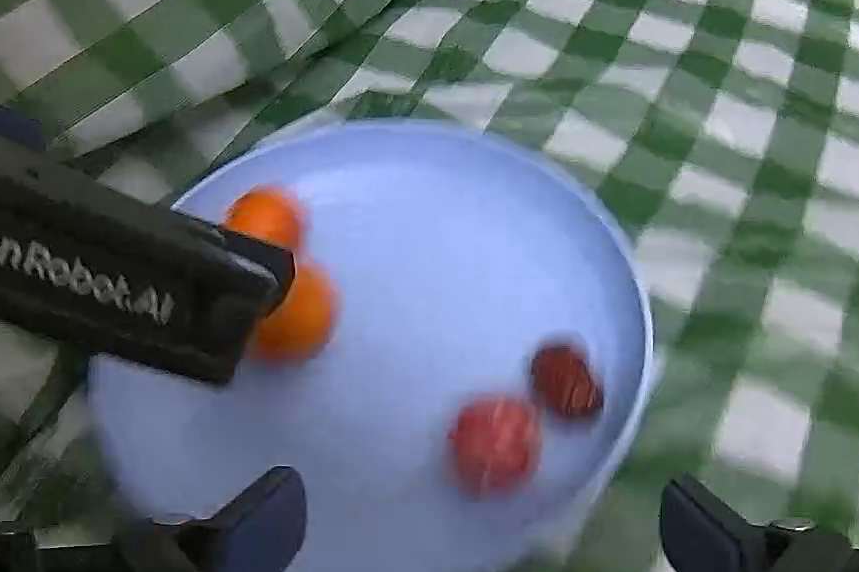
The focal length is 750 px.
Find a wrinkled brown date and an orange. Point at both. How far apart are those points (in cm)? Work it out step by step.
Wrinkled brown date: at (559, 372), depth ≈ 25.2 cm
Orange: at (298, 327), depth ≈ 25.8 cm
Offset across the image ≈ 9.2 cm
Depth offset = 25.8 - 25.2 = 0.6 cm
Distance = √(offset across the image² + depth offset²) = √(9.2² + 0.6²) = 9.2 cm
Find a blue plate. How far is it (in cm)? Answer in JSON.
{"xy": [459, 250], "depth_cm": 29.7}
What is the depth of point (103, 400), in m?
0.234
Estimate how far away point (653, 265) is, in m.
0.300
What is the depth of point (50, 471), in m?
0.224
